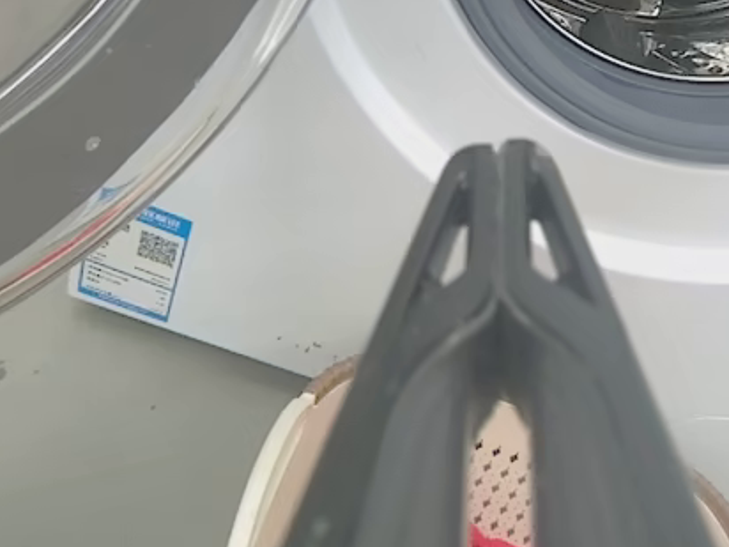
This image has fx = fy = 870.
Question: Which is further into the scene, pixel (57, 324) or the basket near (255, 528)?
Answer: pixel (57, 324)

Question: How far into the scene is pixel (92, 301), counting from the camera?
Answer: 70 cm

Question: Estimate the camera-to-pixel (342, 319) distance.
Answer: 65 cm

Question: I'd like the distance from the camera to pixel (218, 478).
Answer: 67 cm

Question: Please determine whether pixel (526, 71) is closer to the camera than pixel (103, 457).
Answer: yep

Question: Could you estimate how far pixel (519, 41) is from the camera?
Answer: 49 cm

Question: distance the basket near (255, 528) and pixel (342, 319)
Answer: 21 cm

